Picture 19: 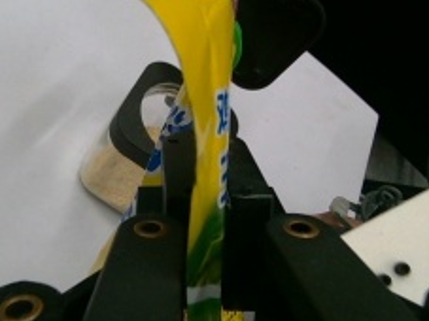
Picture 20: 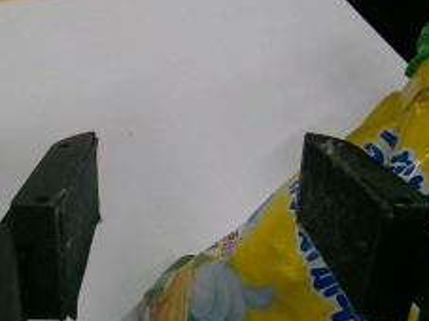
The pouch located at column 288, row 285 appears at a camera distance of 5.7 in.
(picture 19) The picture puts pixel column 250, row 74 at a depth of 10.9 in.
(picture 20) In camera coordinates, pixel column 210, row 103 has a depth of 13.4 in.
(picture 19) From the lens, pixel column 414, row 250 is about 5.4 in away.
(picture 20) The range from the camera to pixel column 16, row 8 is 11.1 in.
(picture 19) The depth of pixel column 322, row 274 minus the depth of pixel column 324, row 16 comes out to -6.8 in.
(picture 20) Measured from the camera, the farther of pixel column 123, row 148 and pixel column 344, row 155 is pixel column 123, row 148.
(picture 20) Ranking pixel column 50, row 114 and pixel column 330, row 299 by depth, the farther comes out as pixel column 50, row 114.
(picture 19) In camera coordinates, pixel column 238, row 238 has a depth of 3.3 in.
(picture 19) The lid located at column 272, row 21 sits 9.8 in from the camera.
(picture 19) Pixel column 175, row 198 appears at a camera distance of 3.5 in.
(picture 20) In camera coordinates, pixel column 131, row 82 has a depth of 12.0 in.
